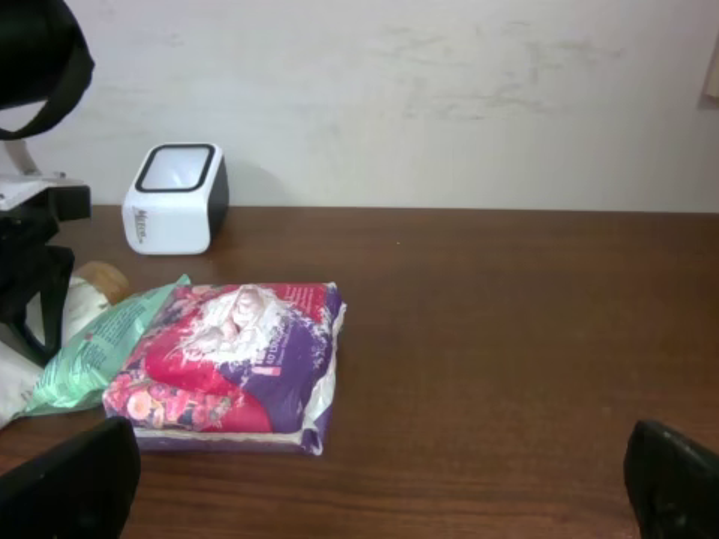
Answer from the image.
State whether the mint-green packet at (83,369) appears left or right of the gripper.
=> It's left for the mint-green packet at (83,369).
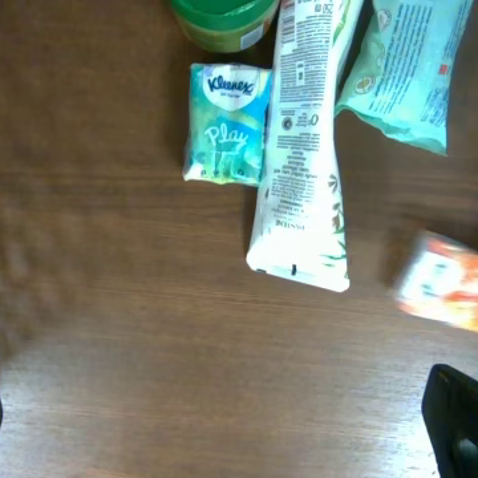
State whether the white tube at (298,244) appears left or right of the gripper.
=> It's right for the white tube at (298,244).
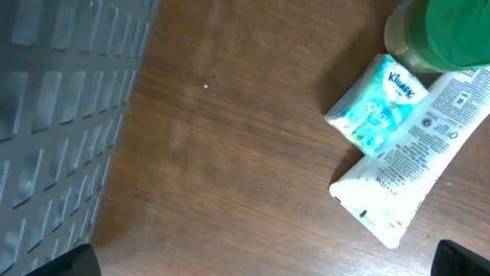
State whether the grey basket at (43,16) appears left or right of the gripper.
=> It's left for the grey basket at (43,16).
